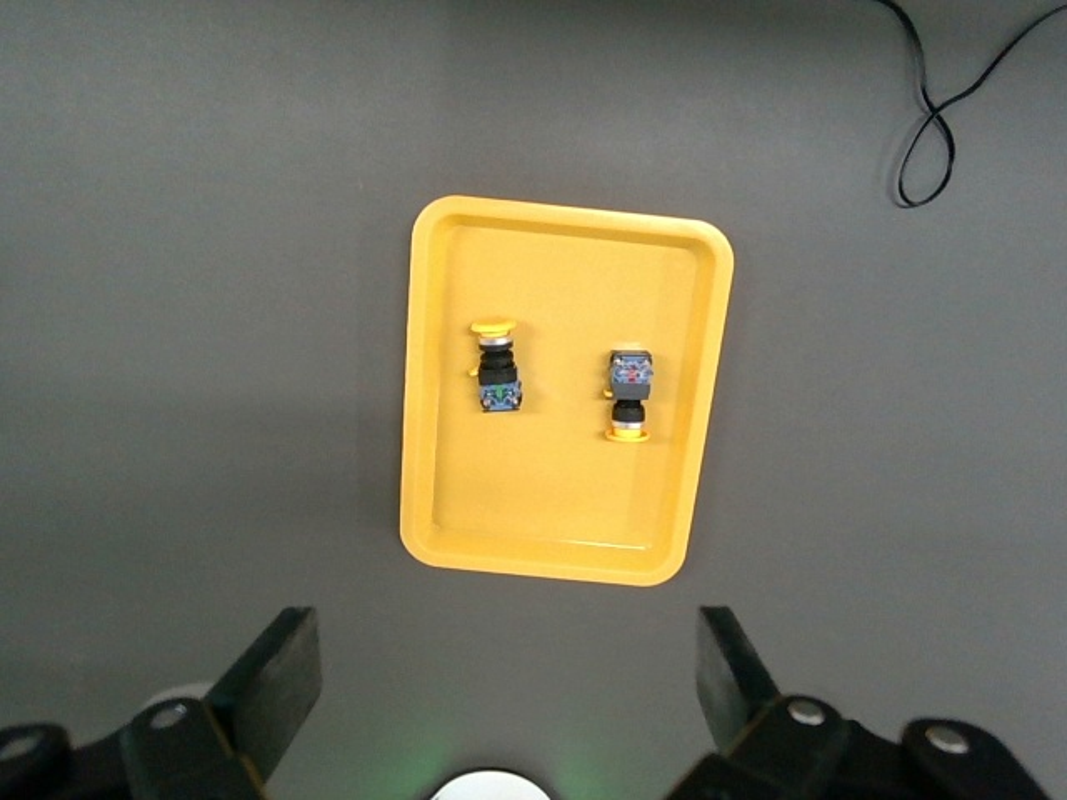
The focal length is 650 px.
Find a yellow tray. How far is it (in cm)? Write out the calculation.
Pixel: (520, 492)
Endpoints: (540, 576), (576, 209)
Span in pixels = sqrt((576 - 540)^2 + (576 - 209)^2) = 369 px
True span ≈ 33.4 cm
Distance from the camera = focal length * true span / span in pixels = 650 * 33.4 / 369 = 58.8 cm
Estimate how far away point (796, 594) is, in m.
0.633
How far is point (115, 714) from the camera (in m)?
0.688
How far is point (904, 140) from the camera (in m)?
0.527
